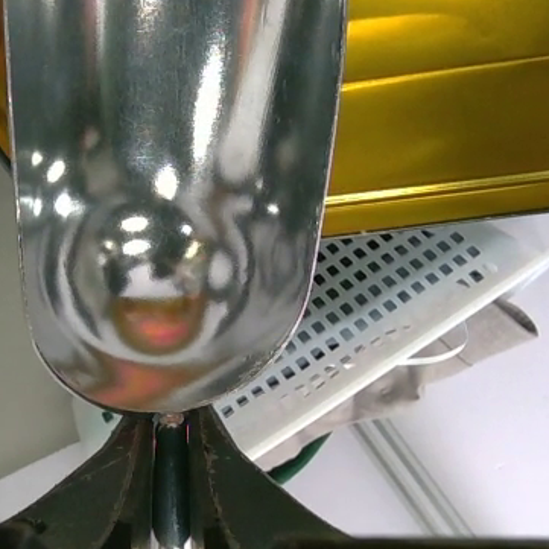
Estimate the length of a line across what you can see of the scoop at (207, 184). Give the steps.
Real size ≈ 5.6 cm
Opposite edges: (15, 184), (326, 184)
Apparent size = 326 − 15 = 311 px
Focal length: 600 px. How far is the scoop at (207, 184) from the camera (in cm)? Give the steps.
Distance from the camera = focal length × real size ÷ apparent size = 600 × 5.6 ÷ 311 = 10.8 cm
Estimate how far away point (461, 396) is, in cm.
58.5
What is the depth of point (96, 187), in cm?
10.2
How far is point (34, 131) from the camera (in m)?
0.099
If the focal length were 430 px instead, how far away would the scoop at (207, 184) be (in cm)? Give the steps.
Distance from the camera = focal length × real size ÷ apparent size = 430 × 5.6 ÷ 311 = 7.7 cm
